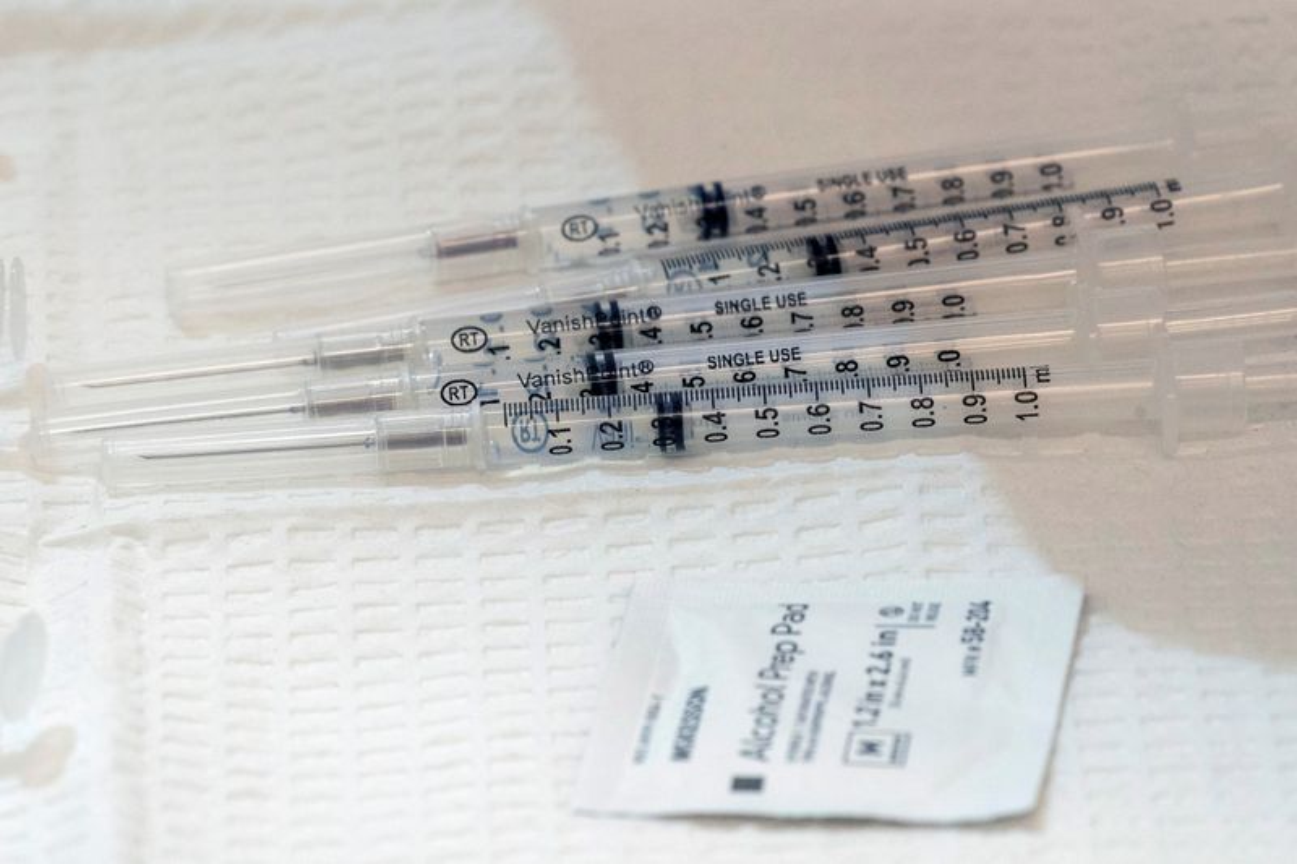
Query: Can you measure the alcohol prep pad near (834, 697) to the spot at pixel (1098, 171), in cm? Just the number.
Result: 8.7
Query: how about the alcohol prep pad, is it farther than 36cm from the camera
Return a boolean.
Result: false
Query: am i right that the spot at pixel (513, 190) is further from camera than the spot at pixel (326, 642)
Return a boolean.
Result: true
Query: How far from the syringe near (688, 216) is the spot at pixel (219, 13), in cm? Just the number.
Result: 6.7
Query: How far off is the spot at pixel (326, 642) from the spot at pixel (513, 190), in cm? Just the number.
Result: 7.1
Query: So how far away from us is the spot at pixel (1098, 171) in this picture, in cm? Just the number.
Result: 30.3
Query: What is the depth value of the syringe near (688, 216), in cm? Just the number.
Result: 30.4
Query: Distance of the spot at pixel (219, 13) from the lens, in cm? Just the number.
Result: 32.2
